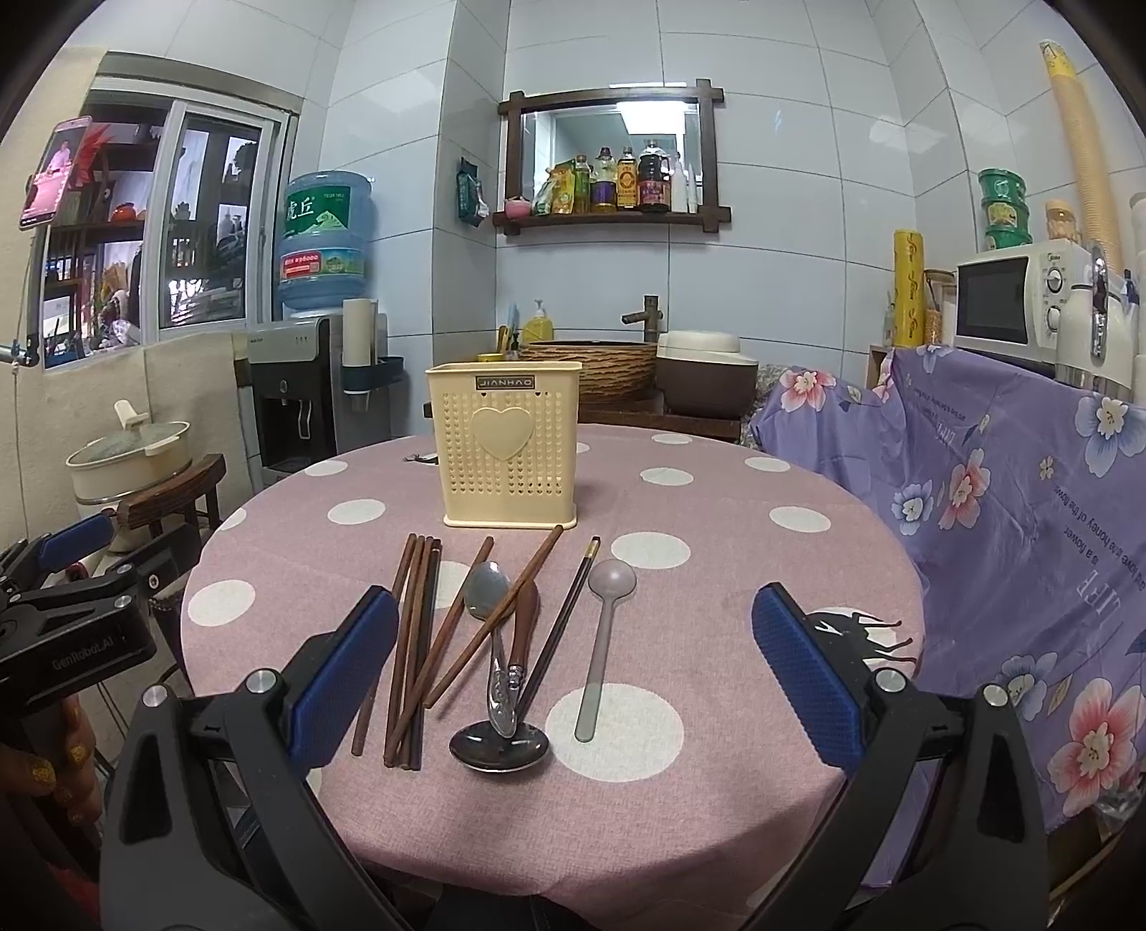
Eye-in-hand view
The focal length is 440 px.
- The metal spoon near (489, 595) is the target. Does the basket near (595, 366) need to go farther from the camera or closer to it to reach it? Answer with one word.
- closer
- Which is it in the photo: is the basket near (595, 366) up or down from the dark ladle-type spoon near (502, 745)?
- up
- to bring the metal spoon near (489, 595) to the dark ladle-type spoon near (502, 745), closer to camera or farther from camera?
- closer
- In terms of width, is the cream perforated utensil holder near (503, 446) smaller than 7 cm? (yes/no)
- no
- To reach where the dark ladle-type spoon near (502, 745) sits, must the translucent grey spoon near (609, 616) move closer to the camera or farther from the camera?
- closer
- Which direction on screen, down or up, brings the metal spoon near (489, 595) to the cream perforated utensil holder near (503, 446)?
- up
